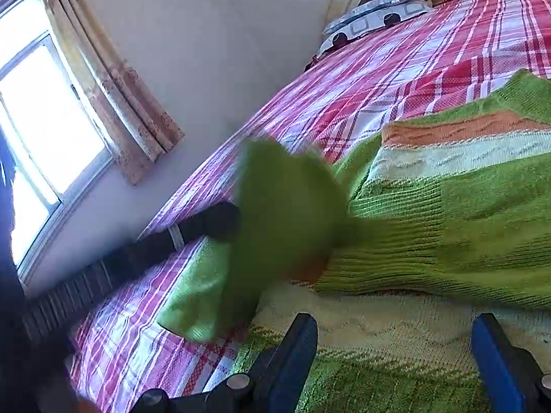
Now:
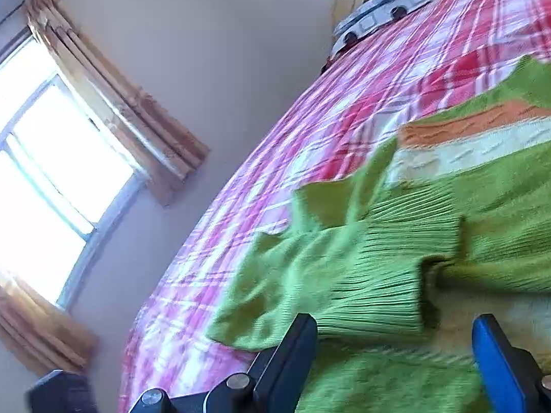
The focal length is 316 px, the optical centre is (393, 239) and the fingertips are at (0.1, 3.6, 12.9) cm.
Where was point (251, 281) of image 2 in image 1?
[210, 269]
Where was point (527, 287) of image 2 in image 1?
[520, 301]
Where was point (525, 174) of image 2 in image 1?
[520, 185]
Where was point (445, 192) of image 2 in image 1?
[432, 195]
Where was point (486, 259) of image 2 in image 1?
[477, 268]
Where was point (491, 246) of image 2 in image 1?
[482, 255]
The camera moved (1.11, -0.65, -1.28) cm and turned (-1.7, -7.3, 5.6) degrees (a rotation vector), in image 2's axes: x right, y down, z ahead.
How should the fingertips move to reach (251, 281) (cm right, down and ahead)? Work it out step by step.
In image 1: (210, 269)
Lens distortion: too large to triangulate
Estimated depth ≈ 26.9 cm
Right of the camera ≈ -13.1 cm
Down from the camera ≈ 3.9 cm
Offset = (right, down, depth) - fingertips = (-13.1, 3.9, 26.9) - (0.1, 3.6, 12.9) = (-13.2, 0.3, 14.0) cm
Would closing now pinch that exact spot? no
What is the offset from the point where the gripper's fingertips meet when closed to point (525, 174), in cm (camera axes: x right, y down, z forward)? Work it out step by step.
In image 1: (520, 185)
Lens distortion: large, but it has little effect on this depth
Without the rotation = (520, 185) rotated by (1.7, 7.3, -5.6) degrees = (564, 157)
Parallax in x = 564 - 525 = 39 px
Pixels from centre = 564 - 393 = 171 px
Depth = (focal length × move right - pixels from centre × move ahead) / parallax = (316 × 1.11 - 171 × (-1.28)) / 39 = (350.76 - (-218.88)) / 39 = 569.64 / 39 = 14.6 cm
Right of the camera ≈ 6.6 cm
Down from the camera ≈ -3.2 cm
Offset = (right, down, depth) - fingertips = (6.6, -3.2, 14.6) - (0.1, 3.6, 12.9) = (6.5, -6.8, 1.7) cm
Would closing now pinch that exact spot? no
